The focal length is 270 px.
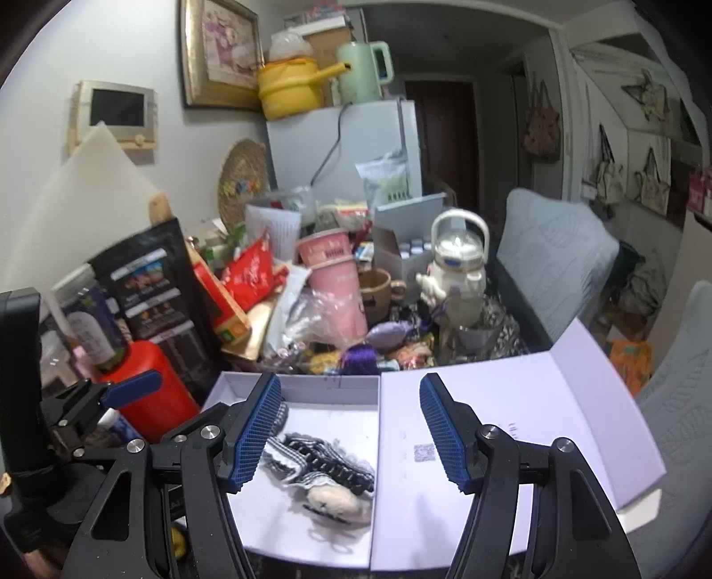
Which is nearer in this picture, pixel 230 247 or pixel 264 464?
pixel 264 464

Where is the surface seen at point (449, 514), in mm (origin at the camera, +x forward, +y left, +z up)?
(163, -80, -170)

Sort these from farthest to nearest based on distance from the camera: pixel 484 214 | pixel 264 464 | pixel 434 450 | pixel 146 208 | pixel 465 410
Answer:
pixel 484 214 → pixel 146 208 → pixel 264 464 → pixel 434 450 → pixel 465 410

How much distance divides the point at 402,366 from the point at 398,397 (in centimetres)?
7.0

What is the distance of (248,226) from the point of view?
516 mm

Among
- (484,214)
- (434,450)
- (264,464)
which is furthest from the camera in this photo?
(484,214)

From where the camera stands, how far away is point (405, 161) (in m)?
0.588

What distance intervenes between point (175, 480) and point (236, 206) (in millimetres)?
590

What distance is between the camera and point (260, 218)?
0.483 metres

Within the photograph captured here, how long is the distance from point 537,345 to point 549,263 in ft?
0.696

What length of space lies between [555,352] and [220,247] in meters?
0.687

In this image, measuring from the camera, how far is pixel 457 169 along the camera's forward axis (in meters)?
3.179

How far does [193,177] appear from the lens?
57.7cm

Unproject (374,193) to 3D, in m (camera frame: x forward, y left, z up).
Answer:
(0.522, -0.048, 0.222)

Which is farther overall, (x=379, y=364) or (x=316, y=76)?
(x=316, y=76)

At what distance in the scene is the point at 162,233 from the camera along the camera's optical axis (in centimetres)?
28.2

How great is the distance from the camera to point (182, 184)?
541 mm

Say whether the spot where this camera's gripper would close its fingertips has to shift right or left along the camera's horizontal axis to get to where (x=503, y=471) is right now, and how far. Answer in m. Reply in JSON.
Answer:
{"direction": "right", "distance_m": 0.042}

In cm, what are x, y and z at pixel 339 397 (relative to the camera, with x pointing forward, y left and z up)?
(34.4, 1.5, -12.3)

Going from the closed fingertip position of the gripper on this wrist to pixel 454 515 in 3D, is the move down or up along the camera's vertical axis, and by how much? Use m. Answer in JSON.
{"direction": "down", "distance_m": 0.134}

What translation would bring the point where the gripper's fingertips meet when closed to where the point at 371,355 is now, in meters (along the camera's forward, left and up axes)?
(0.205, -0.025, -0.027)

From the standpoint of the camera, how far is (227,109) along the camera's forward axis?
0.662 metres

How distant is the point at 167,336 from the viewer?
31.1cm

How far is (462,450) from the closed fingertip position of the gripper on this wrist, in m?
0.067

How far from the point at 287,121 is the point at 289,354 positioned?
32.10 inches

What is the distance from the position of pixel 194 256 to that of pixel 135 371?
0.169m

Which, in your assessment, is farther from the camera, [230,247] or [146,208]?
[230,247]
